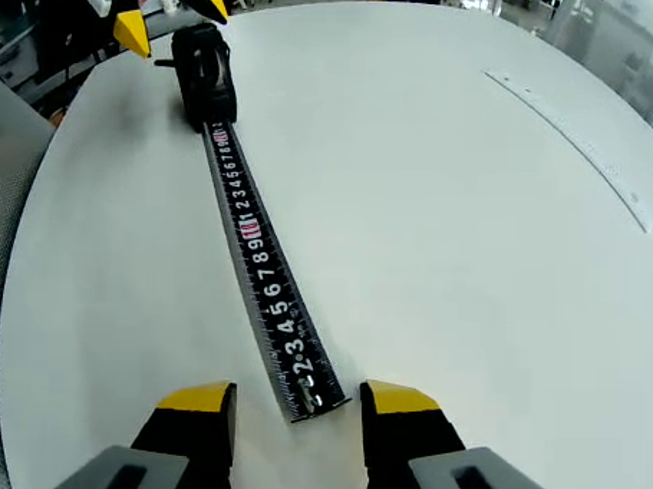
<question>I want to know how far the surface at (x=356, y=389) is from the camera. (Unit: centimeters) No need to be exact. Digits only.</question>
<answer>13</answer>
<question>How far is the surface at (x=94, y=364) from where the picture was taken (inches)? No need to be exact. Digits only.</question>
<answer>5</answer>
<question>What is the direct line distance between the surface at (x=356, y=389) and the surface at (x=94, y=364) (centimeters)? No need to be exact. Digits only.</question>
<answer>14</answer>
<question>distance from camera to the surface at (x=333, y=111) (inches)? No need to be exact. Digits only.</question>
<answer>10</answer>
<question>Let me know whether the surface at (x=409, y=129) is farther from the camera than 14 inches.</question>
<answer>no</answer>
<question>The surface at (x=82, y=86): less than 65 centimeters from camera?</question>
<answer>yes</answer>
